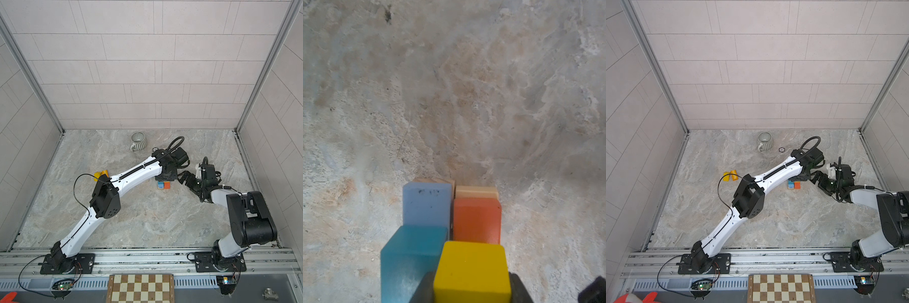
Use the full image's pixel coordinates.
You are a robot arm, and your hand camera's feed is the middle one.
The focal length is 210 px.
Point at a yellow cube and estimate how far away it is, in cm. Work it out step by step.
Pixel: (471, 283)
Edges: (434, 289), (511, 289)
Apparent size = 511 - 434 = 77 px
Actual size ~ 2.8 cm
Distance = focal length * actual size / apparent size = 210 * 2.8 / 77 = 7.6 cm
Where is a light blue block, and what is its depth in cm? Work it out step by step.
Pixel: (427, 205)
Edges: (402, 203), (451, 205)
Apparent size = sqrt((451 - 402)**2 + (205 - 203)**2) = 49 px
Actual size ~ 3.0 cm
Distance = focal length * actual size / apparent size = 210 * 3.0 / 49 = 12.9 cm
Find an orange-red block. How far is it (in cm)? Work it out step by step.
Pixel: (477, 220)
Edges: (453, 219), (500, 221)
Apparent size = sqrt((500 - 453)**2 + (221 - 219)**2) = 47 px
Actual size ~ 2.9 cm
Distance = focal length * actual size / apparent size = 210 * 2.9 / 47 = 13.0 cm
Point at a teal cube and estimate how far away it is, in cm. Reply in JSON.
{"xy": [411, 264], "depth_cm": 10.3}
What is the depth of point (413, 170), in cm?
15.5
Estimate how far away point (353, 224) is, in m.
0.16
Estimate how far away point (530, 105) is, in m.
0.15
